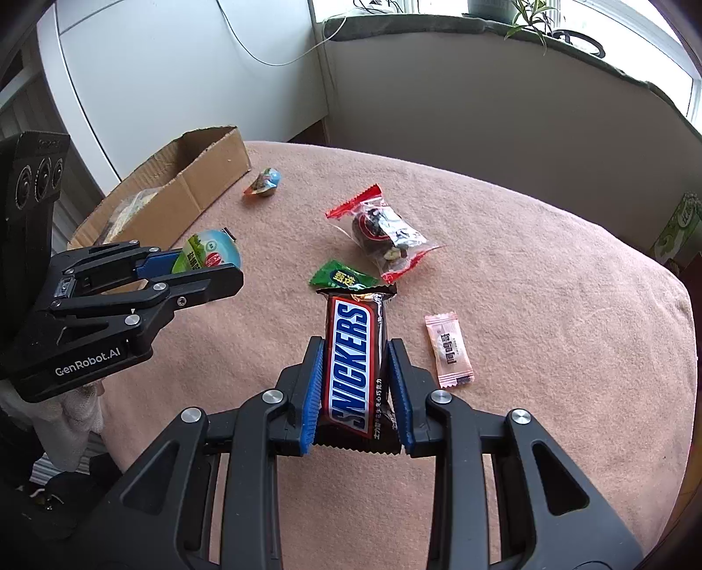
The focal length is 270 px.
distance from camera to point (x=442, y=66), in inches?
18.4 inches.

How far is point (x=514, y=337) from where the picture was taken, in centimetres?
15.6 centimetres.

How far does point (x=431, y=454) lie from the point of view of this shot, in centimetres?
6.5 centimetres.

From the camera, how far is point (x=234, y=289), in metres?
0.141 metres.

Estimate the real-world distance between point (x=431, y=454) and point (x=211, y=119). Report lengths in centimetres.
61.7 centimetres.

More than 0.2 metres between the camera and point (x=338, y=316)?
No.

